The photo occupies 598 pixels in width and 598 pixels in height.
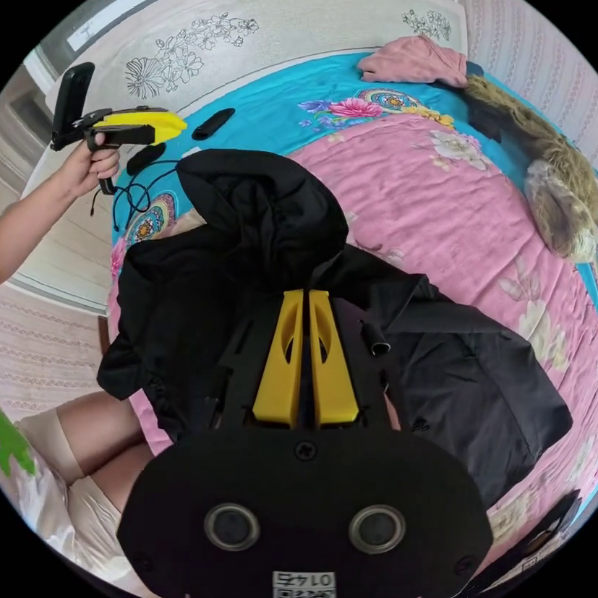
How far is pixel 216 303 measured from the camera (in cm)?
25.2

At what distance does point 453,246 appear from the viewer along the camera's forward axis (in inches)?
9.31

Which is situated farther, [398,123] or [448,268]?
[398,123]

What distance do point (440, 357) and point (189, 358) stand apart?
1.046 ft

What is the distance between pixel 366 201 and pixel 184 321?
1.045 ft

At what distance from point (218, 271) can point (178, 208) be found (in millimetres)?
240

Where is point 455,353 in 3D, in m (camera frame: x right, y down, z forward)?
(0.195, 0.070, 0.204)

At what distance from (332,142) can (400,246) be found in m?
0.270

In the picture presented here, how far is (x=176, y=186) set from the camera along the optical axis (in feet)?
1.305

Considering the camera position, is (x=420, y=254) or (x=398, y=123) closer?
(x=420, y=254)

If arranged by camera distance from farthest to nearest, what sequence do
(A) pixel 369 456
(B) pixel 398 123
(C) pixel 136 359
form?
(B) pixel 398 123 > (C) pixel 136 359 > (A) pixel 369 456

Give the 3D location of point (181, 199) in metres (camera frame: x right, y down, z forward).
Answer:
(-0.264, -0.220, 0.378)

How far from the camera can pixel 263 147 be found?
378mm

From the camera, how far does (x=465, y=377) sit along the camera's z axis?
0.194 metres

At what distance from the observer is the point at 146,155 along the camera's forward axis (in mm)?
461

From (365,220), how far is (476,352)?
9.42 inches

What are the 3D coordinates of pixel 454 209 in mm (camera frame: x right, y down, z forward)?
(248, -141, 248)

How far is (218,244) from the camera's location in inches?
11.12

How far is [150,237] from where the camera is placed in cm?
37.7

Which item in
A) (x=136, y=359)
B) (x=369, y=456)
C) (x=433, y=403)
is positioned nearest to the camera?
(x=369, y=456)

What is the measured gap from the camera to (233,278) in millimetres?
262

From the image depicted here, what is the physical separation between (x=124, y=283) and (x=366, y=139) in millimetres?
515
